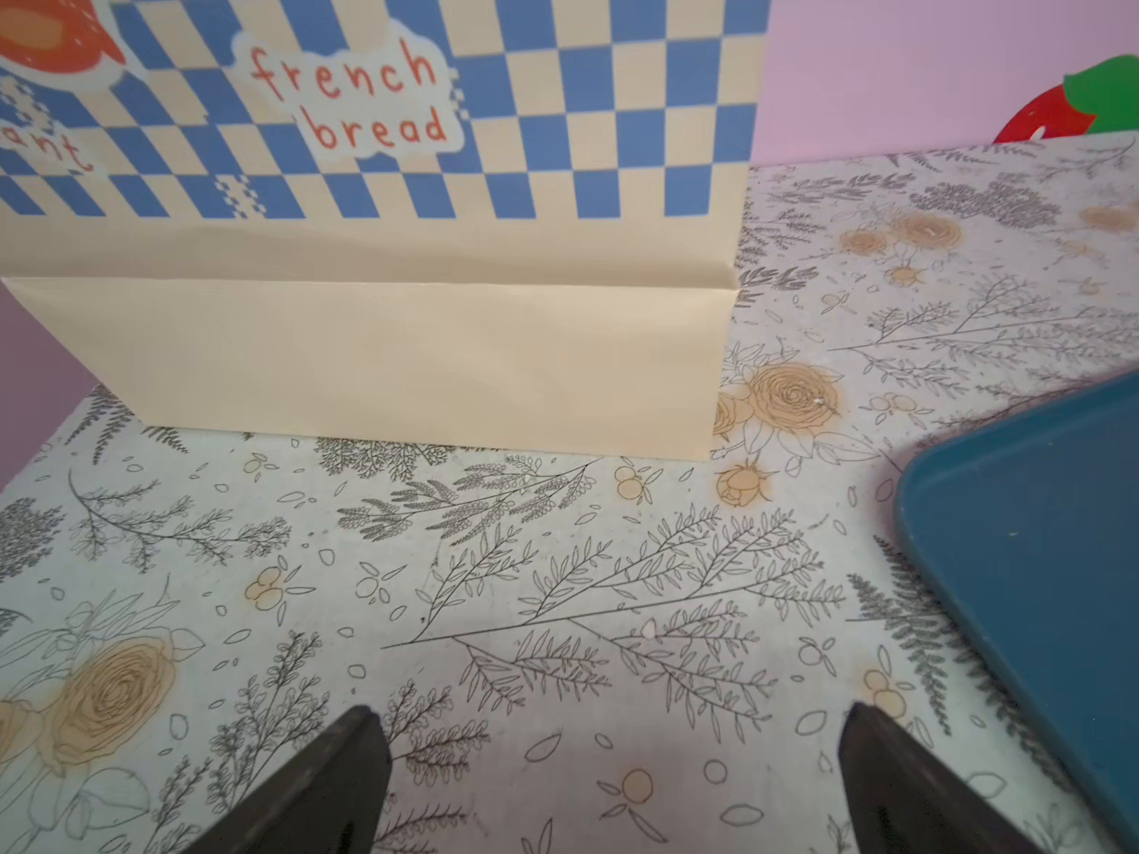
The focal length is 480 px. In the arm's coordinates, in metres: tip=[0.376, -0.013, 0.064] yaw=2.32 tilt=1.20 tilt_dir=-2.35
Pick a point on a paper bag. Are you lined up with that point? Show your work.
Paper bag: pixel (389, 220)
Where the gripper would land, going straight down: (638, 775)
Error right in the picture ~ -0.064 m
Error up in the picture ~ 0.117 m
Picture right, in the arm's axes = (cos(yaw), sin(yaw)) = (cos(2.32), sin(2.32)) = (-0.681, 0.732)
Picture up, in the arm's axes = (-sin(yaw), cos(yaw)) = (-0.732, -0.681)
Move = error right * picture right + error up * picture up = -0.064 * (-0.681, 0.732) + 0.117 * (-0.732, -0.681) = (-0.042, -0.127) m
Target = tip + move = (0.376, -0.013) + (-0.042, -0.127) = (0.334, -0.140) m
Length of the move = sqrt((-0.042)**2 + (-0.127)**2) = 0.134 m
Lined up (within 0.02 m)? 0.134 >= 0.02, so no
